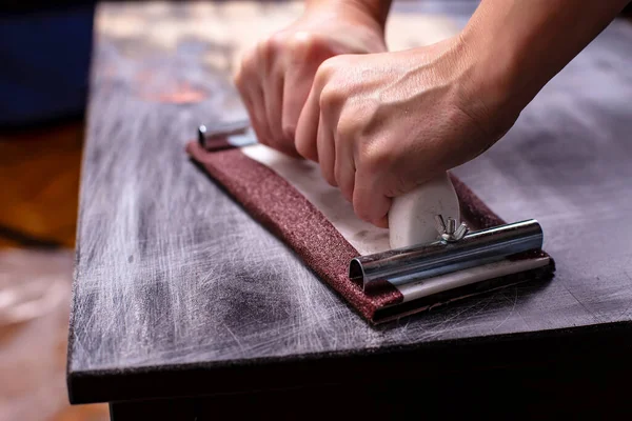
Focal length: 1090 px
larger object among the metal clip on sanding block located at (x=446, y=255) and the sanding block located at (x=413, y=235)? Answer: sanding block
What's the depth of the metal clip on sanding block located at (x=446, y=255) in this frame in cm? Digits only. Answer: 57.1
